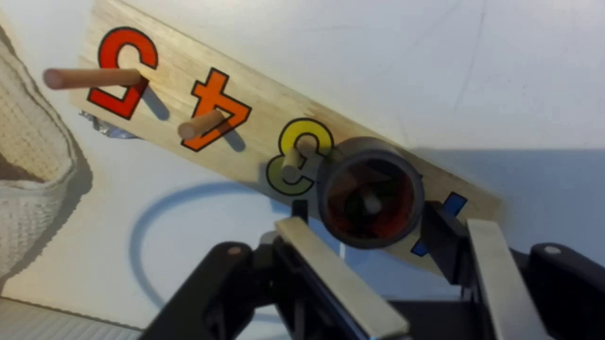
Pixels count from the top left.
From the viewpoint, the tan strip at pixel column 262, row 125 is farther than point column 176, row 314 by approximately 8.2 cm.
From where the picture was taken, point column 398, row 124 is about 17.5 cm away.
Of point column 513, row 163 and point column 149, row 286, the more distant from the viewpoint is point column 149, row 286.
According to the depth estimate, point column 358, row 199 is 16.4 cm from the camera.
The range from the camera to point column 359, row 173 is 16.2 cm.
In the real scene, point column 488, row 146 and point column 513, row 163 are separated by 1.7 cm, point to point.
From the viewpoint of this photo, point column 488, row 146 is 17.7 cm away.
